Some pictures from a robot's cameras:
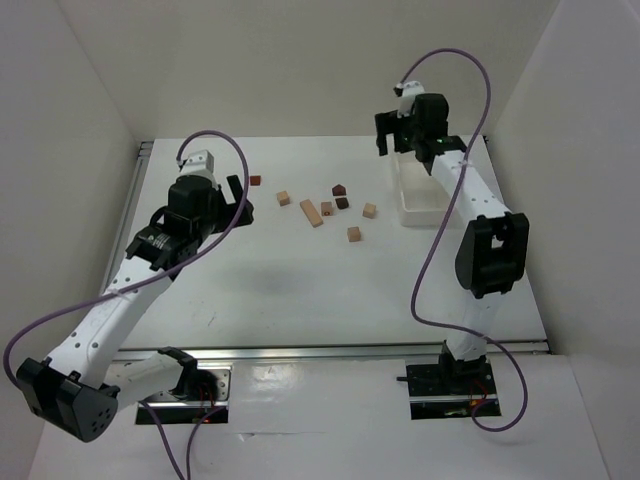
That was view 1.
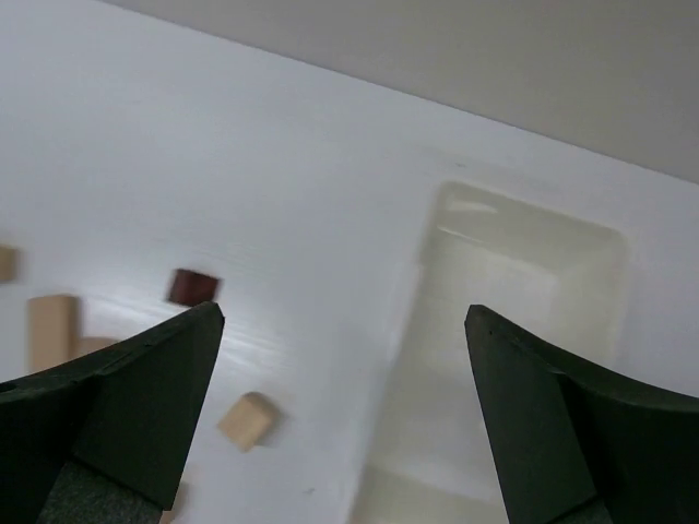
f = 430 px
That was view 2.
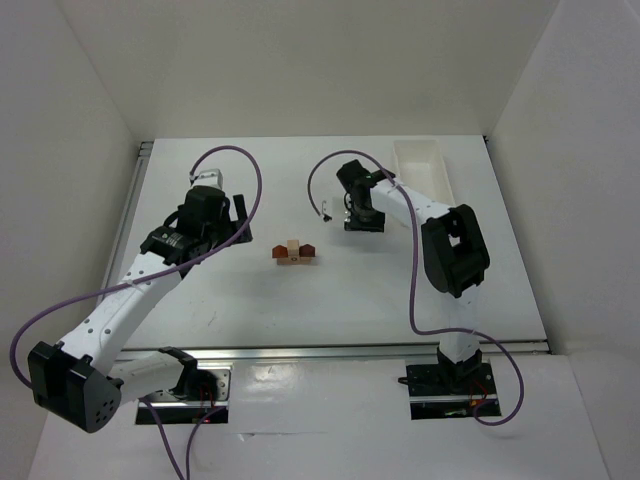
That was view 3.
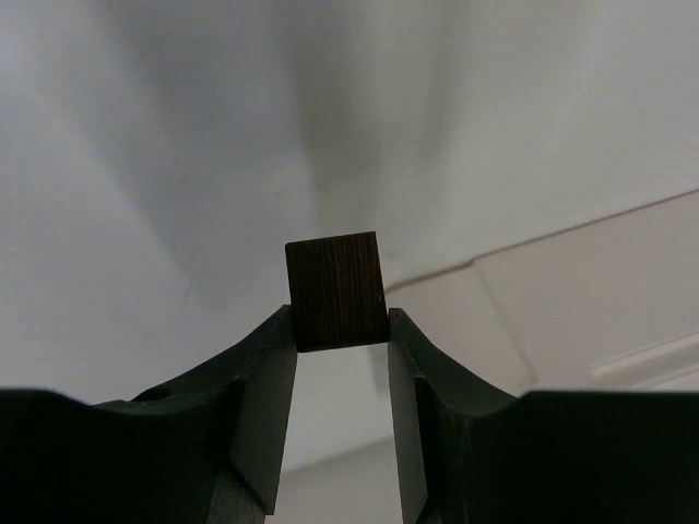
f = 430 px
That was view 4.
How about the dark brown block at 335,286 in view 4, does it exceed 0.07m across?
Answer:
no
